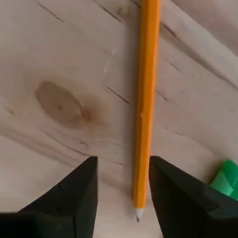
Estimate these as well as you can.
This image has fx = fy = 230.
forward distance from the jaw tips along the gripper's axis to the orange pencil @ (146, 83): 1 centimetre
